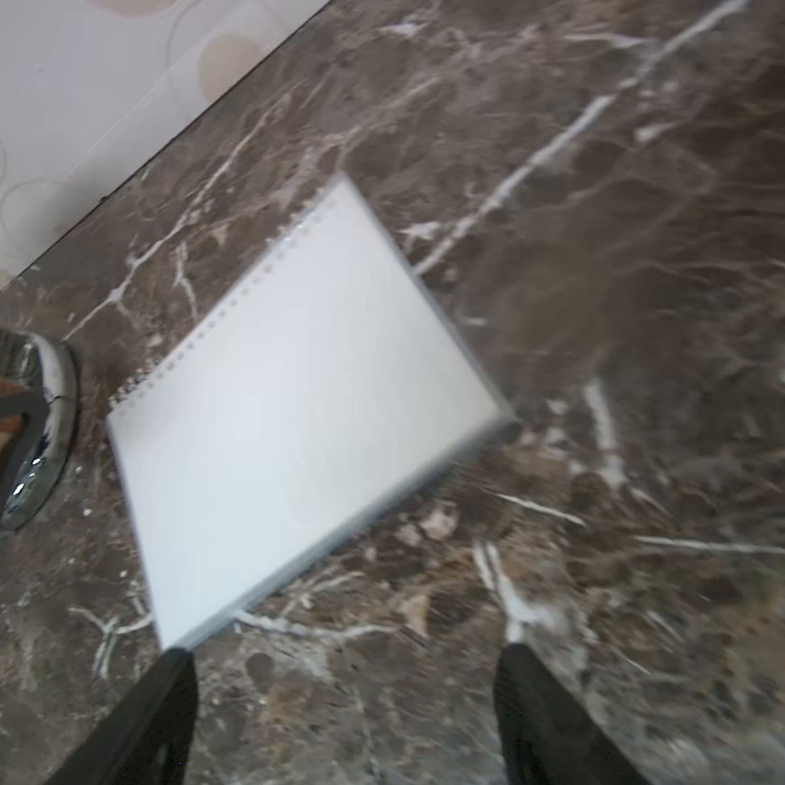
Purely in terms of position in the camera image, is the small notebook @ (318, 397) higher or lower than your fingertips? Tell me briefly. The small notebook @ (318, 397) is higher in the camera image.
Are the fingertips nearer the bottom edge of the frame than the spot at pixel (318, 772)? No.
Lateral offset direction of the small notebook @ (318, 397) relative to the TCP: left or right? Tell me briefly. Should be left.
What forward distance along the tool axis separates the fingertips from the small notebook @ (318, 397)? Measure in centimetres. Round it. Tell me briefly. 15 centimeters along the approach axis.
